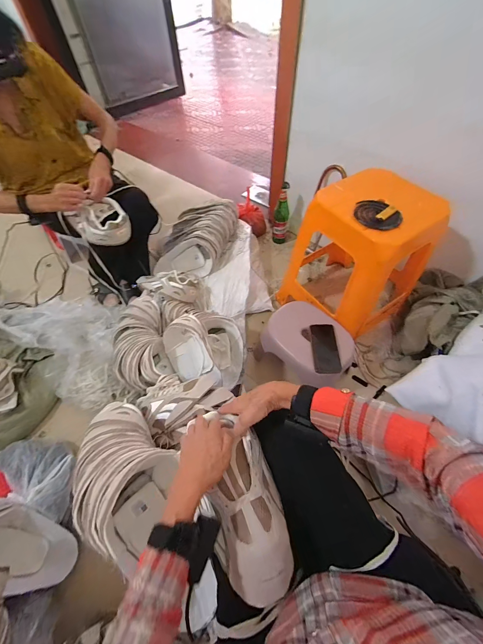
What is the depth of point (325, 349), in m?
0.82
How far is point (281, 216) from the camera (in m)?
1.24
